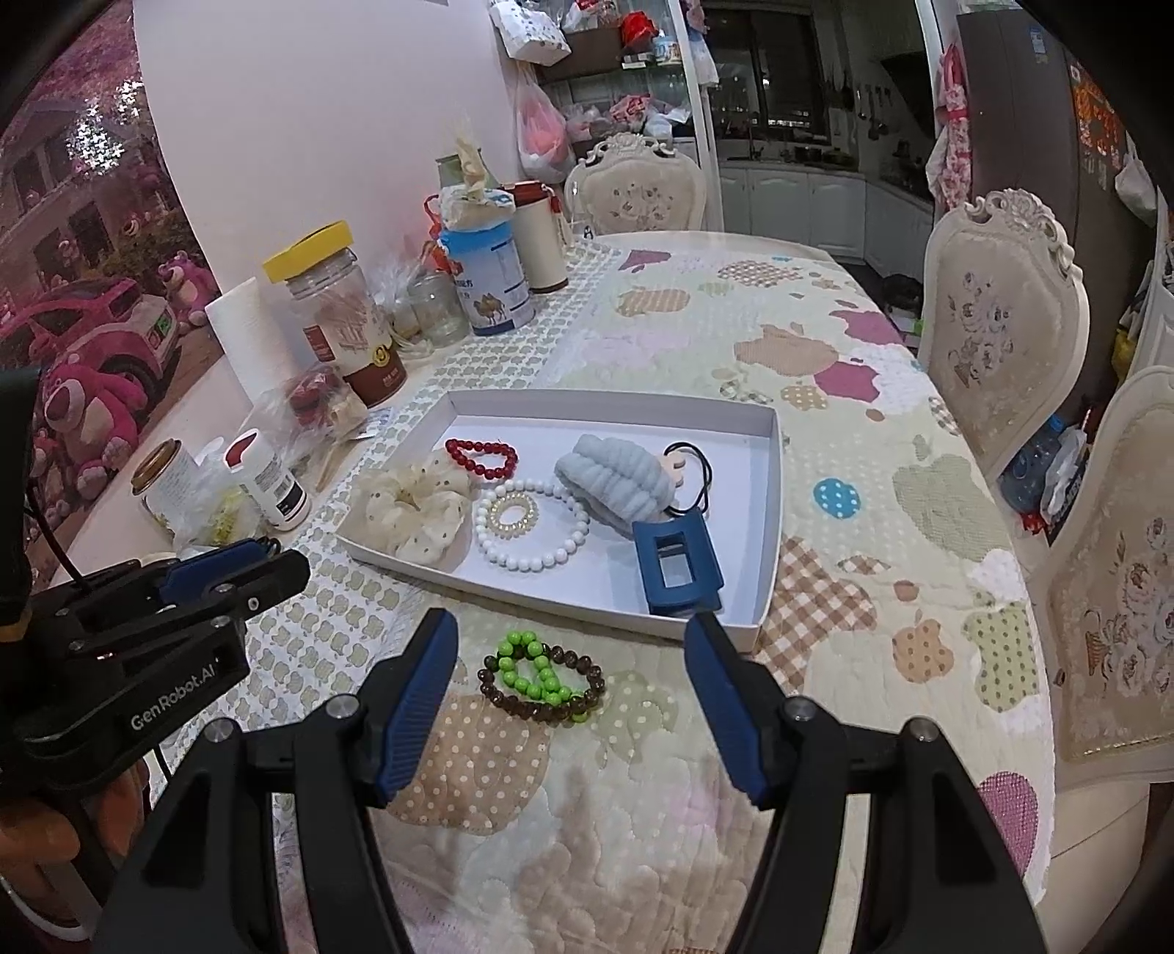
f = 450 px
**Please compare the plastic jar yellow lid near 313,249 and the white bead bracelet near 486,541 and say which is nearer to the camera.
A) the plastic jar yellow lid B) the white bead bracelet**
B

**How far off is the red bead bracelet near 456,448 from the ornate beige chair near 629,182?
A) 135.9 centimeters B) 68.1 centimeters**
A

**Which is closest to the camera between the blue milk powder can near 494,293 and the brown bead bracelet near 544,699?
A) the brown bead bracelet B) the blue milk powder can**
A

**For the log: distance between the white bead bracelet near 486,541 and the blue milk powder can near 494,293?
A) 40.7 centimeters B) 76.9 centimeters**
A

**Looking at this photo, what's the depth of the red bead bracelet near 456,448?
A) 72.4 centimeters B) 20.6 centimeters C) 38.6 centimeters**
C

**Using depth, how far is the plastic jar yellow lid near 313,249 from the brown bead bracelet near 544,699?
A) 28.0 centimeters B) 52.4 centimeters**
B

